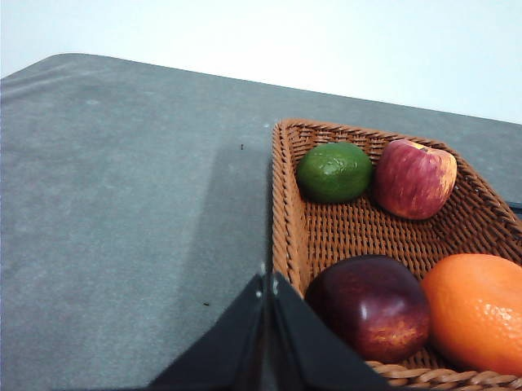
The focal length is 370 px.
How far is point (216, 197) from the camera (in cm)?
36.7
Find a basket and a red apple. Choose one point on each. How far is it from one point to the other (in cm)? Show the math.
Basket: at (314, 235), depth ~ 32.0 cm
Red apple: at (416, 174), depth ~ 32.6 cm
Difference in the image plane ~ 10.4 cm
Depth difference = 32.6 - 32.0 = 0.6 cm
Distance = sqrt(difference in the image plane**2 + depth difference**2) = sqrt(10.4**2 + 0.6**2) = 10.4 cm
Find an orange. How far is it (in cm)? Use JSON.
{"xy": [471, 289], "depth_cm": 21.2}
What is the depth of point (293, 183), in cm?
31.4
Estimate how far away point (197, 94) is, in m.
0.604
